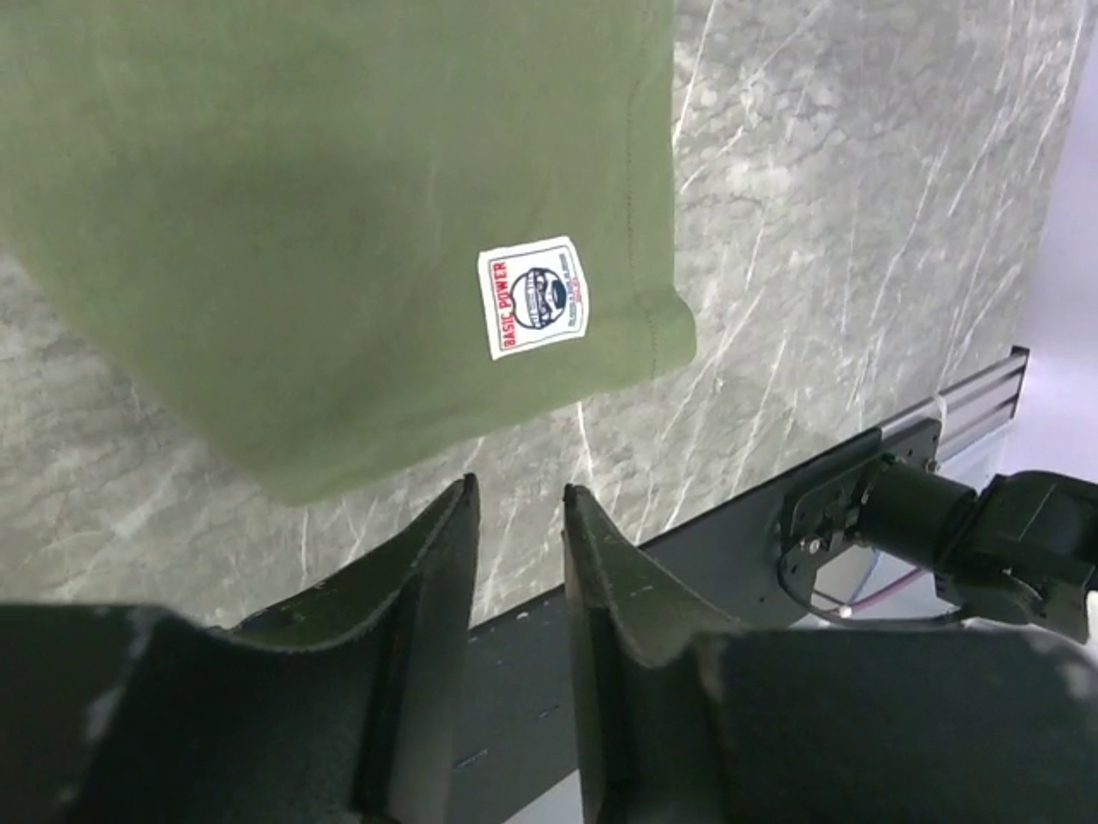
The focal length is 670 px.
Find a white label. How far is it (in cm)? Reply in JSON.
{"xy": [532, 282], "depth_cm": 24.9}
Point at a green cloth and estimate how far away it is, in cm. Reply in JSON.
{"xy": [258, 193], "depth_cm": 18.3}
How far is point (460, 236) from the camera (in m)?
0.23
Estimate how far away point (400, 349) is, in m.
0.22
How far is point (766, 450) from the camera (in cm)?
38.9
